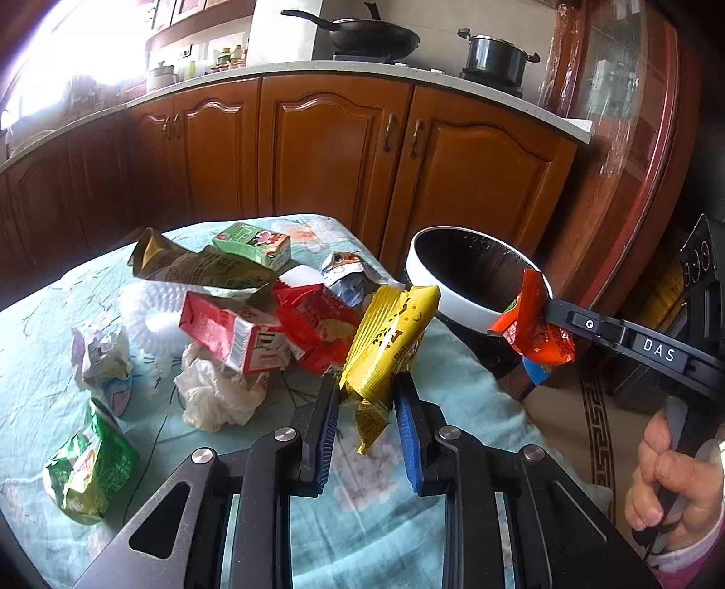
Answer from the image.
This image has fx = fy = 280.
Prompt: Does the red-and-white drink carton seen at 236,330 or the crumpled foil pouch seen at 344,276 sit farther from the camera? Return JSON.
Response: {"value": "crumpled foil pouch"}

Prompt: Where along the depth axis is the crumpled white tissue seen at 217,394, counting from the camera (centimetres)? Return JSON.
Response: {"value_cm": 15.7}

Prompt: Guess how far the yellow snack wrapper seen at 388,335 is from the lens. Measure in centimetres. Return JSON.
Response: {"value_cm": 11.0}

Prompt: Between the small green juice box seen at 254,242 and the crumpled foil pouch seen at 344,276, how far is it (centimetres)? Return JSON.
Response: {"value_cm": 16.4}

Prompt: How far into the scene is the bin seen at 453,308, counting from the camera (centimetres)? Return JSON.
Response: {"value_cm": 32.5}

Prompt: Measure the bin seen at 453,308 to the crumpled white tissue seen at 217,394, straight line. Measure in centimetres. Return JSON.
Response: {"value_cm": 26.2}

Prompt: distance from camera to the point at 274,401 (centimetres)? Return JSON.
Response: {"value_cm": 19.8}

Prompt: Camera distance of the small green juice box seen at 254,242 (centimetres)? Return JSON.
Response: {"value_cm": 32.8}

